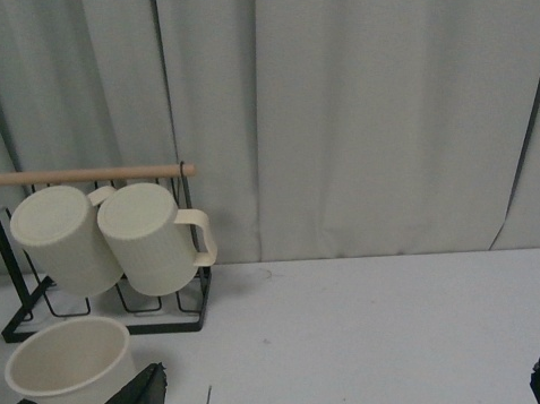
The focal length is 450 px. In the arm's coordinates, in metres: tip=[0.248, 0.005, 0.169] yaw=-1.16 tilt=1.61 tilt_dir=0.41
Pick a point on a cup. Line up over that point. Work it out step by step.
Cup: pixel (142, 222)
Spot straight below the gripper: below the image
Offset right in the image ≈ -0.155 m
Offset up in the image ≈ 0.312 m
Image right, in the arm's axes = (cos(yaw), sin(yaw)) = (cos(-1.16), sin(-1.16)) = (0.399, -0.917)
Image up, in the arm's axes = (-sin(yaw), cos(yaw)) = (0.917, 0.399)
Move = offset right · image right + offset up · image up = -0.155 · (0.399, -0.917) + 0.312 · (0.917, 0.399) = (0.224, 0.267) m
Goal = tip + move = (0.248, 0.005) + (0.224, 0.267) = (0.472, 0.272) m
Distance to move = √(0.224² + 0.267²) = 0.349 m
Already lined up (within 0.02 m)? 0.349 ≥ 0.02, so no
